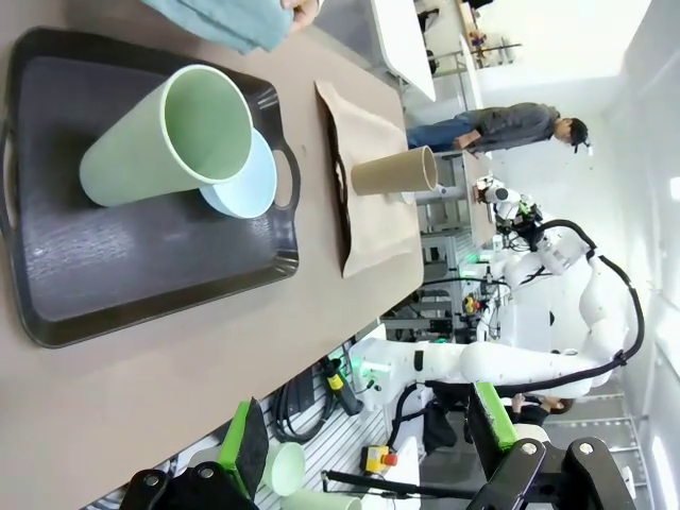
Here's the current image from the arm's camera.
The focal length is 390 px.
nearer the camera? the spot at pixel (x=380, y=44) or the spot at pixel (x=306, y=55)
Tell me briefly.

That would be the spot at pixel (x=306, y=55).

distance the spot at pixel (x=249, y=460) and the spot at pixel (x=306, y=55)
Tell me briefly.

71 cm

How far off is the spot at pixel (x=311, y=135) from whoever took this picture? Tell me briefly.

Somewhere near 66 cm.

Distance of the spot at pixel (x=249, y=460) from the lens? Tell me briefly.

Depth: 10 cm.

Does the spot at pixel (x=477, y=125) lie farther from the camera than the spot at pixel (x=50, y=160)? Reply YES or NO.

YES

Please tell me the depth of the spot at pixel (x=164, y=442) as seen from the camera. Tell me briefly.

Its depth is about 36 cm.

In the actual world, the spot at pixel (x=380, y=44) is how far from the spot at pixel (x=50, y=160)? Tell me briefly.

They're about 108 cm apart.

